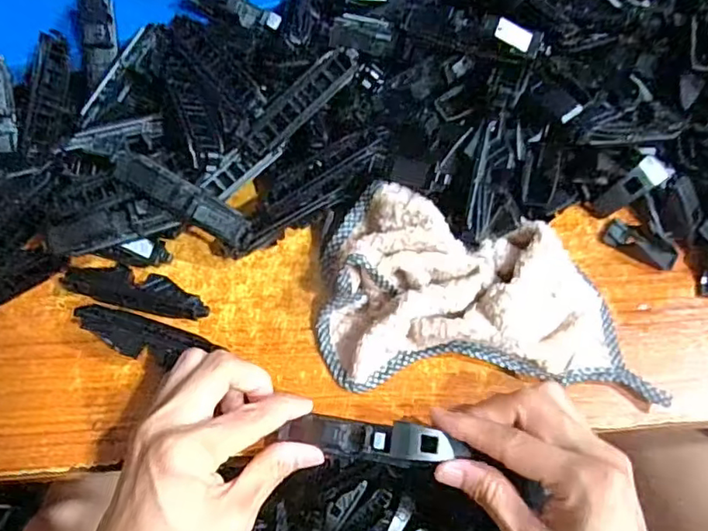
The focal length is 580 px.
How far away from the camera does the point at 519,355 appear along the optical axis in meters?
0.314

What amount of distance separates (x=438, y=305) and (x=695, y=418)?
15.2 centimetres

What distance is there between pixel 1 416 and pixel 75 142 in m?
0.152

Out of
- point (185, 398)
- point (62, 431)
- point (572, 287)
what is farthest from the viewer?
point (572, 287)

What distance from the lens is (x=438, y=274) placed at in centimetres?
30.9

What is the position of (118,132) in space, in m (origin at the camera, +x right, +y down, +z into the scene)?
(-0.133, -0.075, 0.321)

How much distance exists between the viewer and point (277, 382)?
311mm

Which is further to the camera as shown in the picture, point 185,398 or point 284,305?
point 284,305

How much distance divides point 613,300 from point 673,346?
0.039m

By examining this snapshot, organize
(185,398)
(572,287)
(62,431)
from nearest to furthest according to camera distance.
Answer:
(185,398) < (62,431) < (572,287)

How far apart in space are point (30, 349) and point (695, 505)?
423mm

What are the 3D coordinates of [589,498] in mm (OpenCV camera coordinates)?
(95, 94, 235)

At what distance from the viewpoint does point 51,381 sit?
303 millimetres

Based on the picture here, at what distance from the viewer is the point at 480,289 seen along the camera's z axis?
0.303m

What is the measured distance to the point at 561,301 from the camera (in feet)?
1.049

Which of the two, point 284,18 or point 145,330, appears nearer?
point 145,330

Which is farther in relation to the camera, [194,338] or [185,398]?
[194,338]

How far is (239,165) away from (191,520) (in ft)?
0.626

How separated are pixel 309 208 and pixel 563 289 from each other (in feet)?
0.483

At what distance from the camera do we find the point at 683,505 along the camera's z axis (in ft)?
1.275

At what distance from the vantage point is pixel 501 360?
1.041 ft

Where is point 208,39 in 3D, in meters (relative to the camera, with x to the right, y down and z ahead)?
(-0.086, -0.132, 0.337)

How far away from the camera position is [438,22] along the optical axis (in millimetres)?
332
